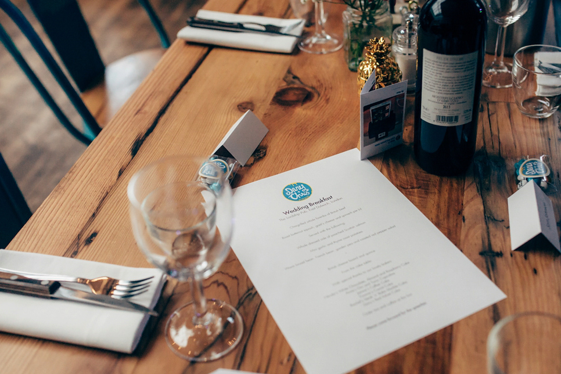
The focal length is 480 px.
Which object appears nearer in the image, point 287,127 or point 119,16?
point 287,127

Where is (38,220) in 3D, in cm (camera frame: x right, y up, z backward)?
(-37, -5, -76)

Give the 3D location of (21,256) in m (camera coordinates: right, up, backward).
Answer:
(-0.36, -0.10, -0.69)

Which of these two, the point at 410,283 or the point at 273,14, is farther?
the point at 273,14

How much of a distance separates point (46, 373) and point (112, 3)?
139 inches

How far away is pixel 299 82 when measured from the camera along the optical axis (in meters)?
1.03

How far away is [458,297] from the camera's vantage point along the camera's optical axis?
0.59m

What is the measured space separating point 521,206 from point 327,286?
304 mm

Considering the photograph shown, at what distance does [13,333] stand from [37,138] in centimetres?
205

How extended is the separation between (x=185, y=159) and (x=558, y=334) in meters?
0.48

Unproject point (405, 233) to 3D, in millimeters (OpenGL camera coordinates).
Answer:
(177, -65, -678)

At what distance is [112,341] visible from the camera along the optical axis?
57 centimetres

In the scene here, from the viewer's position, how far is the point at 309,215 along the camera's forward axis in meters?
0.72

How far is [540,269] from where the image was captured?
61 cm

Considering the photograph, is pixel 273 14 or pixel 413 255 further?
pixel 273 14

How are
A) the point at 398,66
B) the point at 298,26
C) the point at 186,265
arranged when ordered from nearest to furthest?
the point at 186,265
the point at 398,66
the point at 298,26

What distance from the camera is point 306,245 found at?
676 millimetres

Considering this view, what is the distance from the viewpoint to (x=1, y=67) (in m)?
3.02

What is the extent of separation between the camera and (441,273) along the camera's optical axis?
0.62 meters

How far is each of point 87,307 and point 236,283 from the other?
0.61 feet

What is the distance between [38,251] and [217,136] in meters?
0.35

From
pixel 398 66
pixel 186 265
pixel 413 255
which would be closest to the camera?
pixel 186 265

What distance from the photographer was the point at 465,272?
614mm
